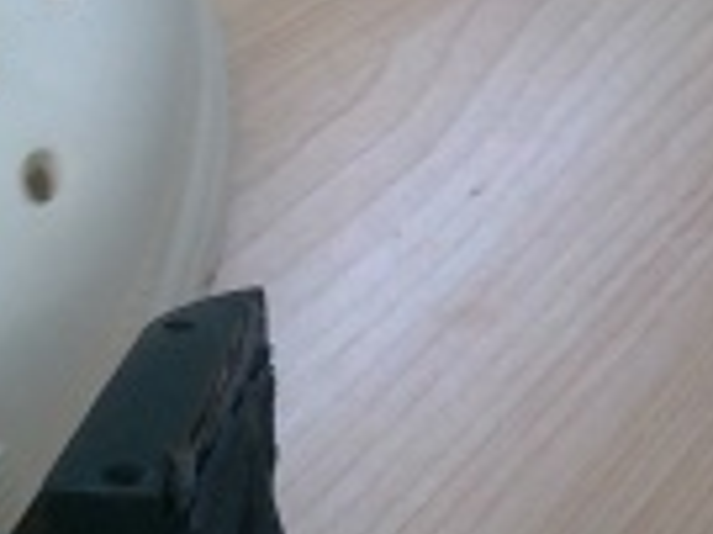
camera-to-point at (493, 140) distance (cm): 24.3
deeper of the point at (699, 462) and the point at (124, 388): point at (699, 462)
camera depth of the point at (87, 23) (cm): 17.3
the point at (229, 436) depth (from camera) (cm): 8.9
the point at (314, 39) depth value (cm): 25.1
